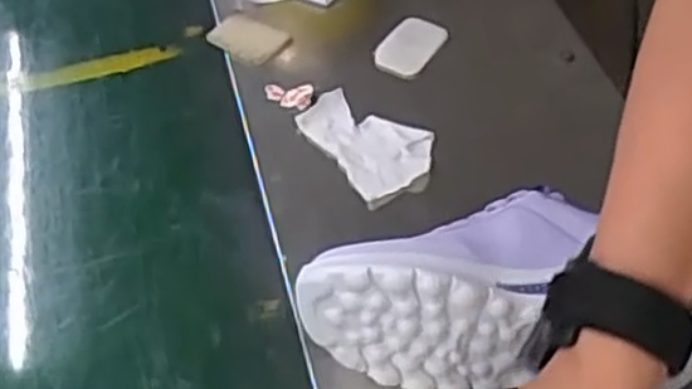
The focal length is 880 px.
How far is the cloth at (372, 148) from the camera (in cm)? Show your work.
Endpoints: (324, 93), (413, 187)
Physical size ≈ 9.1 cm
Size in pixels = √((413 - 324)² + (187 - 93)²) = 129 px
Distance = focal length × physical size / size in pixels = 880 × 9.1 / 129 = 62.1 cm
